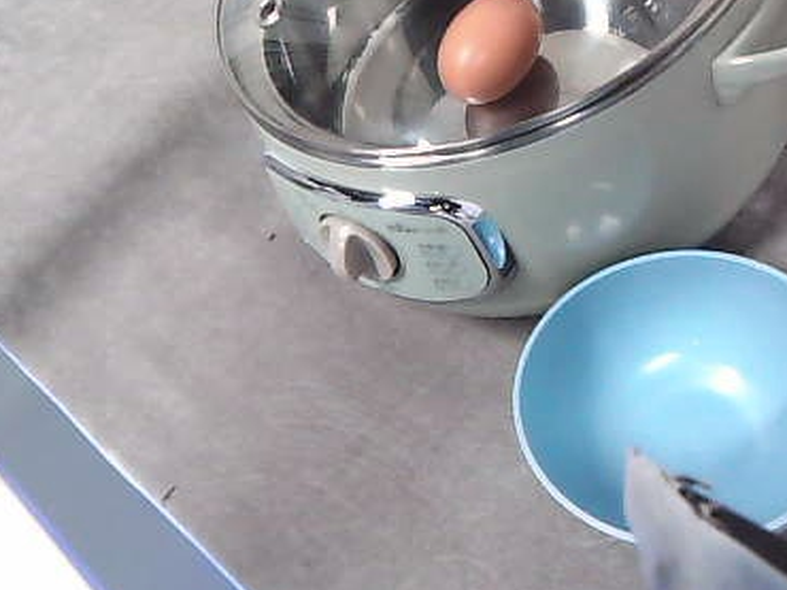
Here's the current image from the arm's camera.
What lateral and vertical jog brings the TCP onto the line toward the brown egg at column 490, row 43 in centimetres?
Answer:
right 8.3 and up 2.6
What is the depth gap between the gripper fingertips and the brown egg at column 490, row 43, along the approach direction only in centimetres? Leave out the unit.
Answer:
33.7
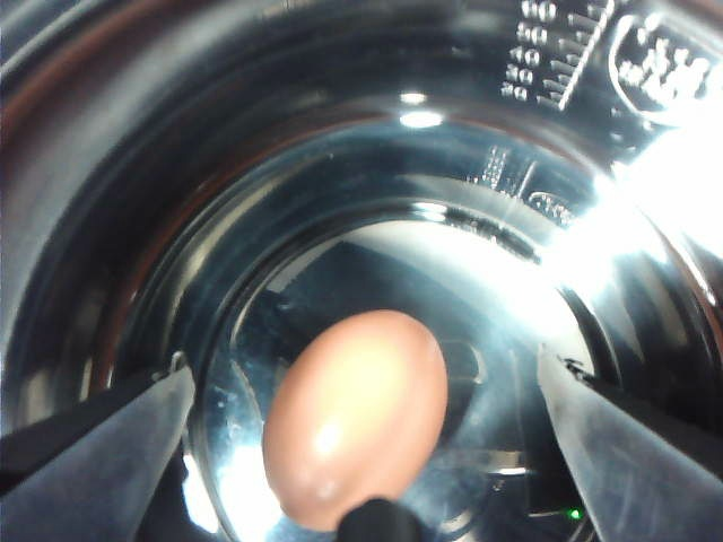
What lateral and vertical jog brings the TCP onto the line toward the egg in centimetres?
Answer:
left 0.3 and down 0.1
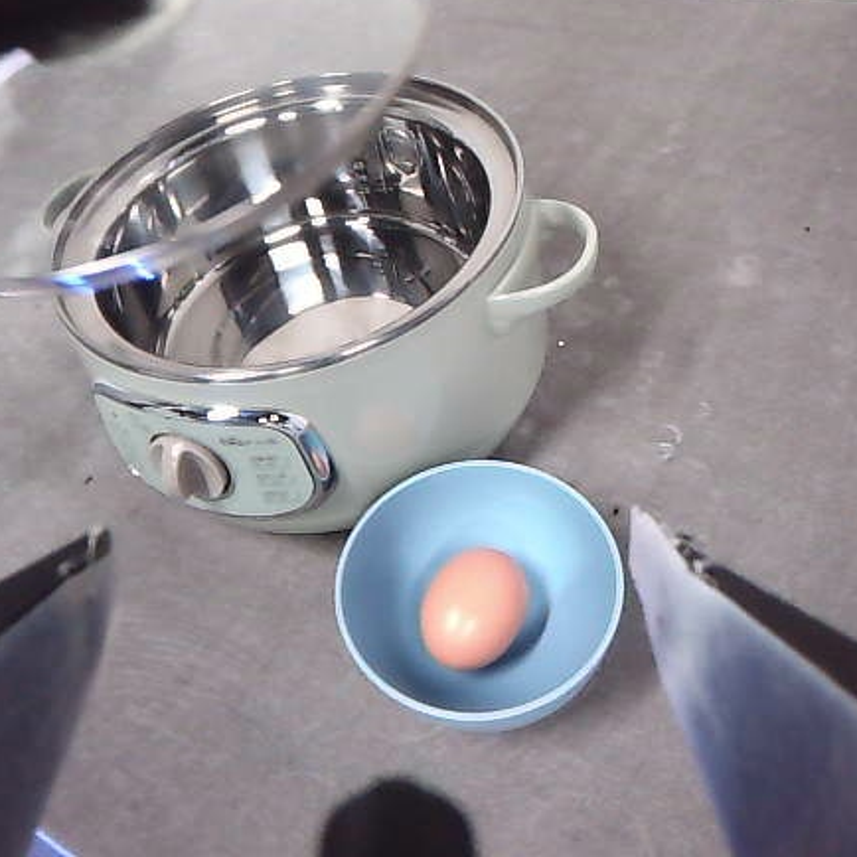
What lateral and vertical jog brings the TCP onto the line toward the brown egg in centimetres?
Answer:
right 4.1 and down 15.5
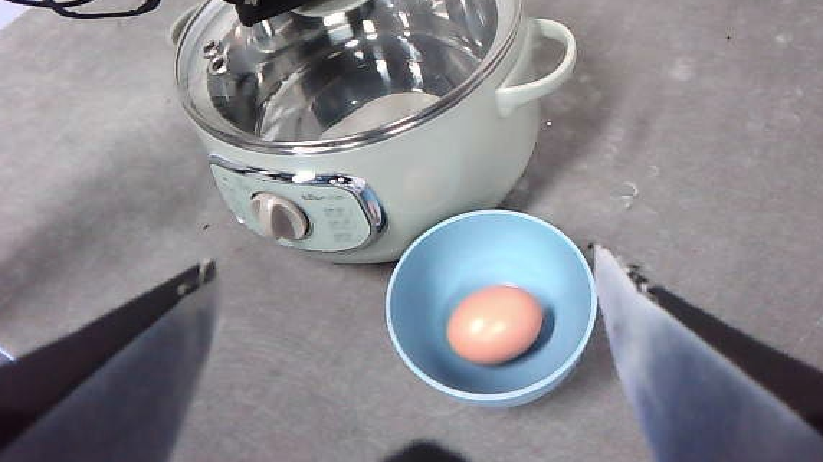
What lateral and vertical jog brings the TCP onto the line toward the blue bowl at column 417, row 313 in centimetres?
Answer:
right 0.3 and down 16.4
